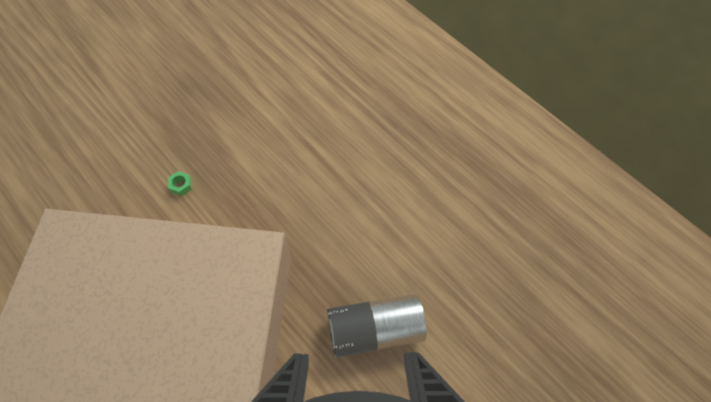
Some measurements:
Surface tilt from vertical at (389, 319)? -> about 88 deg
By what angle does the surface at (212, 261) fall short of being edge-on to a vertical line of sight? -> about 90 deg
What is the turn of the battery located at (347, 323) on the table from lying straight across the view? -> about 10 deg
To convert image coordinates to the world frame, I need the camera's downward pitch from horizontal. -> about 65 deg
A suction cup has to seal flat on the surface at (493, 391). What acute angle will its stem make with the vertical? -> about 0 deg
